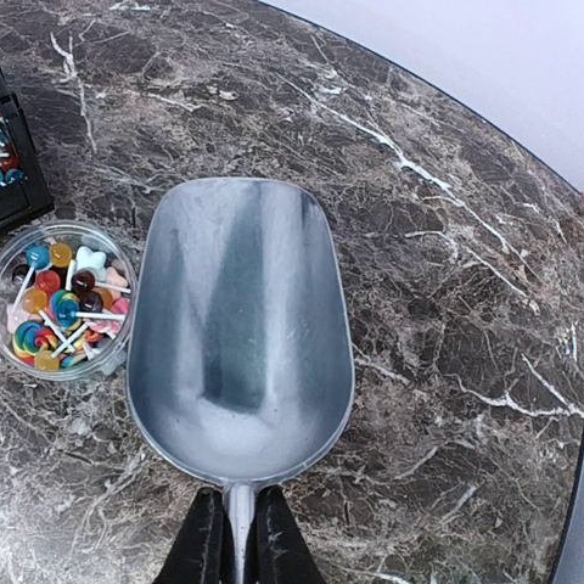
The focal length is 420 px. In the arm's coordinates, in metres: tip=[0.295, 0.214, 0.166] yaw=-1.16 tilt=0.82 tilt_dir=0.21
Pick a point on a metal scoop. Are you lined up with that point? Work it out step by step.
Metal scoop: pixel (217, 349)
Going straight down, the gripper lands at: (238, 504)
Error right in the image ~ -0.004 m
Error up in the image ~ 0.043 m
Image right, in the arm's axes = (cos(yaw), sin(yaw)) = (cos(-1.16), sin(-1.16)) = (0.399, -0.917)
Image up, in the arm's axes = (-sin(yaw), cos(yaw)) = (0.917, 0.399)
Move = error right * image right + error up * image up = -0.004 * (0.399, -0.917) + 0.043 * (0.917, 0.399) = (0.038, 0.021) m
Goal = tip + move = (0.295, 0.214) + (0.038, 0.021) = (0.333, 0.235) m
Distance to move = sqrt(0.038**2 + 0.021**2) = 0.043 m
Lined up (within 0.02 m)? 0.043 >= 0.02, so no
